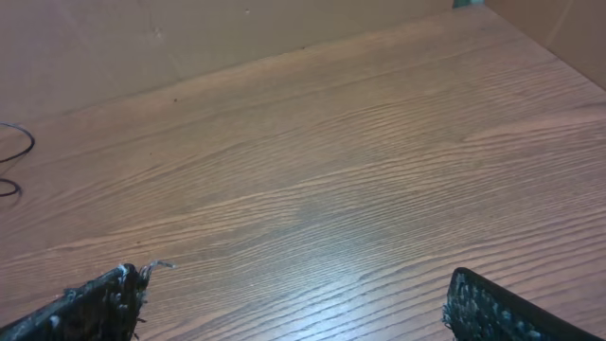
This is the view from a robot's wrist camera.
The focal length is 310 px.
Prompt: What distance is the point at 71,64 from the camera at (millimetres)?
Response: 649 mm

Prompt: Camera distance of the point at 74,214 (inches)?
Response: 20.7 in

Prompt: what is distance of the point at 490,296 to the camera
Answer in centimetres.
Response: 7.4 cm

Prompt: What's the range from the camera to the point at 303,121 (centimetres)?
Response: 57.0 cm

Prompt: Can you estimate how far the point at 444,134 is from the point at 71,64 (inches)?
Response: 29.8 in

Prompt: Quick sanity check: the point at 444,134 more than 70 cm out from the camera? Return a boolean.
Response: false

